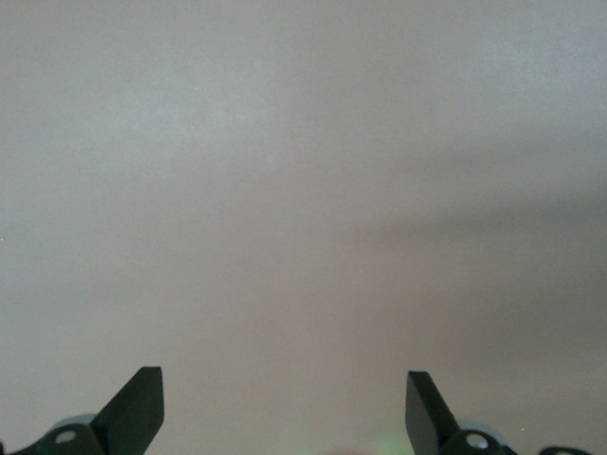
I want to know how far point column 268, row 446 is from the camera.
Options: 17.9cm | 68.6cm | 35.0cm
68.6cm
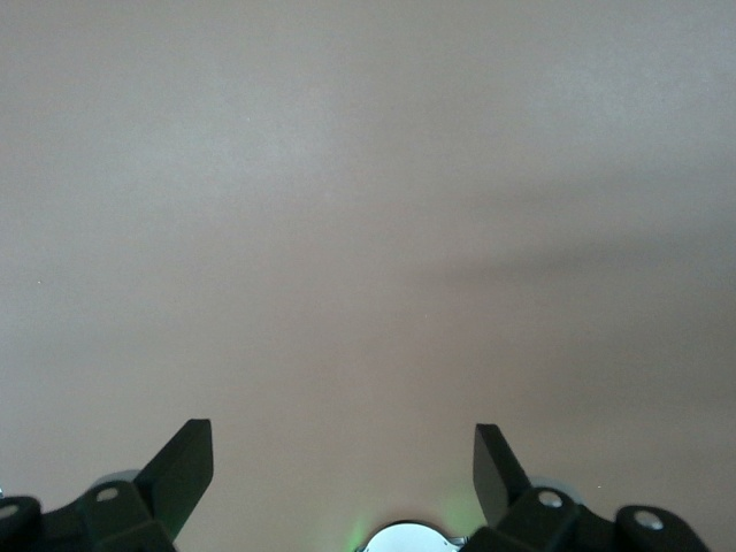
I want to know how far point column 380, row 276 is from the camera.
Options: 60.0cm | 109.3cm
60.0cm
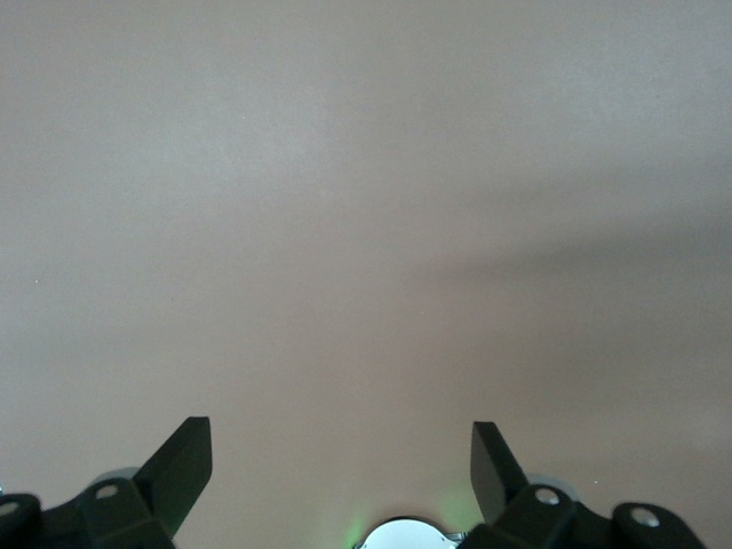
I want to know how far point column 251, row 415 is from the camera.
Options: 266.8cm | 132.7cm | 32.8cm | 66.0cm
66.0cm
